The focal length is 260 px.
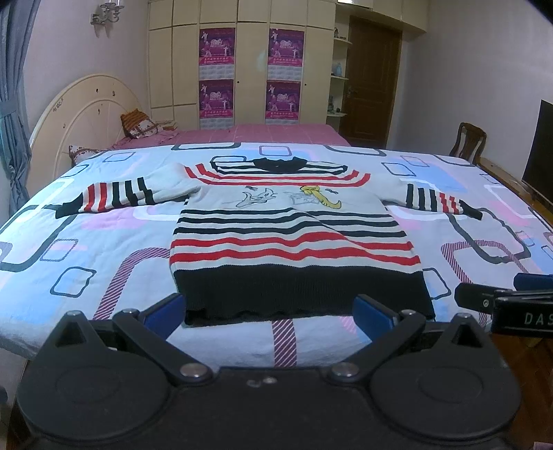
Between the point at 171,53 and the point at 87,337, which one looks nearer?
the point at 87,337

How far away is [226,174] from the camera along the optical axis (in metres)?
0.669

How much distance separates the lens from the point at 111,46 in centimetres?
139.6

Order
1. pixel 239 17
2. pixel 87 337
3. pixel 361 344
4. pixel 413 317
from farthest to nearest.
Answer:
pixel 239 17 → pixel 361 344 → pixel 413 317 → pixel 87 337

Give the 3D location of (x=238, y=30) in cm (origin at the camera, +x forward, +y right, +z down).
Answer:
(218.0, -36.9, -226.8)

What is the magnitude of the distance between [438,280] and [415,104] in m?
3.642

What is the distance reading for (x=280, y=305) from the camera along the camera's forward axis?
319 millimetres

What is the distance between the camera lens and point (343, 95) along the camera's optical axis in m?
3.160

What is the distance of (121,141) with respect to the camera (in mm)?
1815

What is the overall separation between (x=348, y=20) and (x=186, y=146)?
331.8 cm

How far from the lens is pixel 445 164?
94.7cm

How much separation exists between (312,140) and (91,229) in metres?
1.768

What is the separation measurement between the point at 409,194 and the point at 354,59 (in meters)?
3.299

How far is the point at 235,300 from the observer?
1.047ft

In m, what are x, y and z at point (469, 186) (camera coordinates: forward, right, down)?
(0.756, 0.758, -0.184)

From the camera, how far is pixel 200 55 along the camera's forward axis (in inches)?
90.68

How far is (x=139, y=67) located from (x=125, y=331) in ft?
9.699

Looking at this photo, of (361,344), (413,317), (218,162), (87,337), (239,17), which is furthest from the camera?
(239,17)

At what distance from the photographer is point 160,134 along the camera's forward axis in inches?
83.21

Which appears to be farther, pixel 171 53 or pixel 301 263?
pixel 171 53

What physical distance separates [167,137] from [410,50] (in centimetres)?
358.8

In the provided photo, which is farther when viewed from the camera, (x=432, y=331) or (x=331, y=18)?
(x=331, y=18)

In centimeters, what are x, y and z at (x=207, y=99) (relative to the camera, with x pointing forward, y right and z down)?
(263.0, -74.8, -157.6)
